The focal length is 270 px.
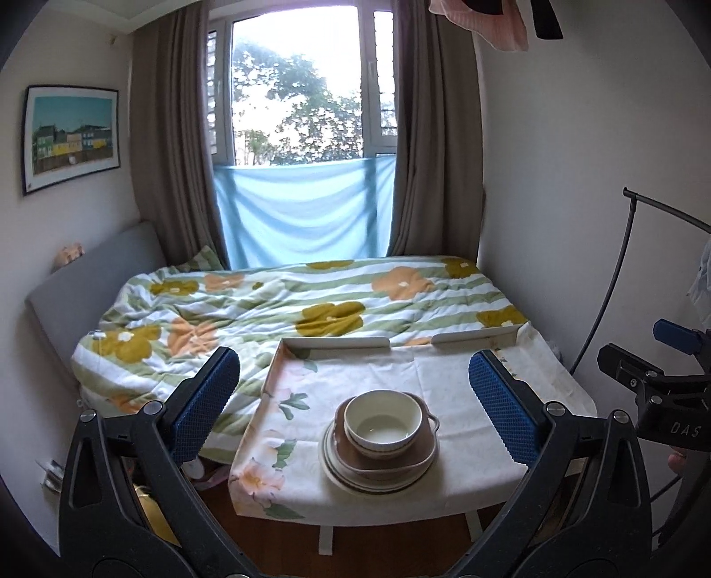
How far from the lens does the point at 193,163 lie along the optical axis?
1.326m

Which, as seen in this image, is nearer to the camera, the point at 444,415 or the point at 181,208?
the point at 444,415

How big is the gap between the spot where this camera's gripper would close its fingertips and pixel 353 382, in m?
0.456

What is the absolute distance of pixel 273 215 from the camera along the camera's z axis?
1.650m

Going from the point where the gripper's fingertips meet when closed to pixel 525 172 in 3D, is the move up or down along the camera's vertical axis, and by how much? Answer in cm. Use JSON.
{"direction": "up", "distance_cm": 48.8}

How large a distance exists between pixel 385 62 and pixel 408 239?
3.803 feet

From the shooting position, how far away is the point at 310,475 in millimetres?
346

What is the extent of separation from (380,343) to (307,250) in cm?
122.8

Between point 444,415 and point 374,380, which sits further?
point 374,380

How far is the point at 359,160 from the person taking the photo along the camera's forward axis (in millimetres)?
1573

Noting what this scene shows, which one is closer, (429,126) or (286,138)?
(429,126)

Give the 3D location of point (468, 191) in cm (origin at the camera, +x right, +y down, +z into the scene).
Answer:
(64.4, -47.3, 144.9)

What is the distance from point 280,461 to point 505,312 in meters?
0.989

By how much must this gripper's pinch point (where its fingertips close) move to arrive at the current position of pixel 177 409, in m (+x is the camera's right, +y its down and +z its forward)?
(-0.060, 0.011, -0.062)

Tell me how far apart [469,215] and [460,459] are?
140.2cm

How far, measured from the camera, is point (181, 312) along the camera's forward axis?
101.6 centimetres

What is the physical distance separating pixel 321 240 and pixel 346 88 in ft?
3.262

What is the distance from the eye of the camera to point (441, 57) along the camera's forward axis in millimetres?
1145

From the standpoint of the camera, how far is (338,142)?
61.00 inches

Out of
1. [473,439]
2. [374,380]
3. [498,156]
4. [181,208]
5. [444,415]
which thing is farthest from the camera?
[181,208]

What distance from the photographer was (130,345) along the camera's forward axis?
72.0 cm

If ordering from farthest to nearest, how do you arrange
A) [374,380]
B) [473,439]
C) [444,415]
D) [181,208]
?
[181,208] > [374,380] > [444,415] > [473,439]

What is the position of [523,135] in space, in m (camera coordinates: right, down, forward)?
(0.753, -0.621, 0.960)

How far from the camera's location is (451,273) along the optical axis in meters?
1.362

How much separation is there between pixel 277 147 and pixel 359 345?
54.70 inches

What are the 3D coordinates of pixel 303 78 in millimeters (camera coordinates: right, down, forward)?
(-332, -1197, 1356)

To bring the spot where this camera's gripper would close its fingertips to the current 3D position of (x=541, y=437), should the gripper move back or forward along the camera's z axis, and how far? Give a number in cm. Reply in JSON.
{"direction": "back", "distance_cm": 7.1}
